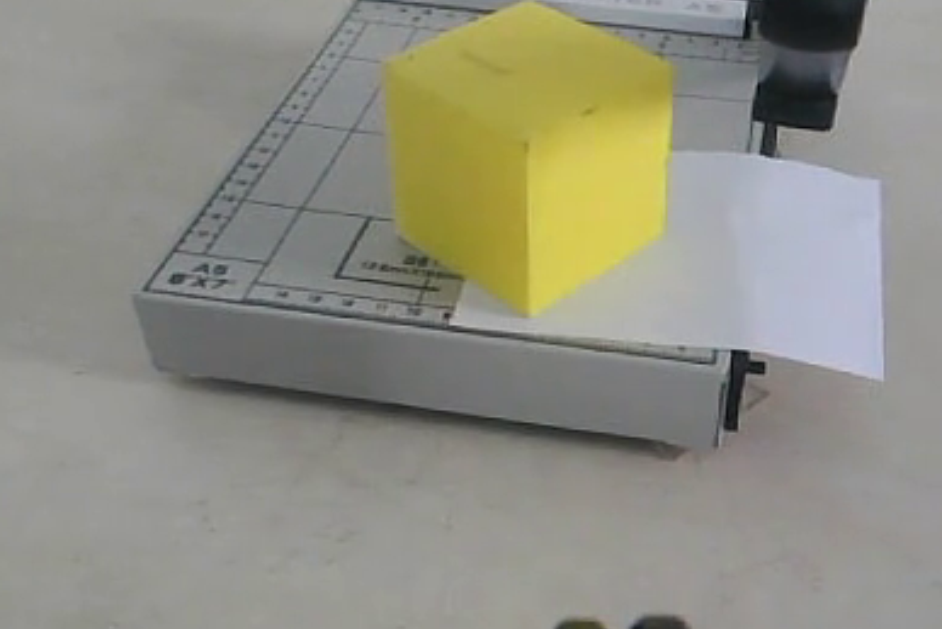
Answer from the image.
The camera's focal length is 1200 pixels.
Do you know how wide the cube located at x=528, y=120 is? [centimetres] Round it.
I'd estimate 8 cm.

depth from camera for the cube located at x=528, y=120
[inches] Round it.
It's roughly 13 in from the lens.

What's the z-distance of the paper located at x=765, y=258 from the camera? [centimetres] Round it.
38 cm, roughly.

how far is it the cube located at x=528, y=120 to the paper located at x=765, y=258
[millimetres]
About 97 mm apart.

